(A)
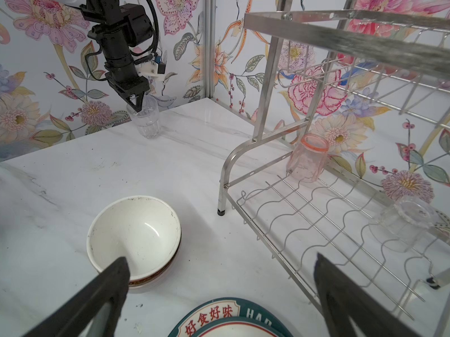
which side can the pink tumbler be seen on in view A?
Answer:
right
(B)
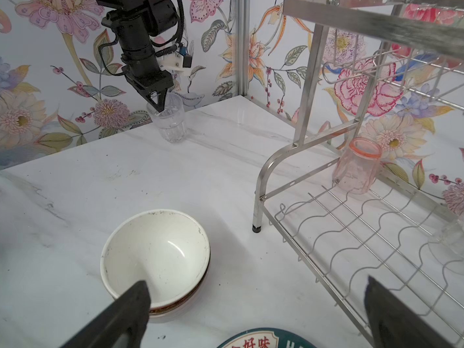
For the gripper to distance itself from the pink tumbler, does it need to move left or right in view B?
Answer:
left
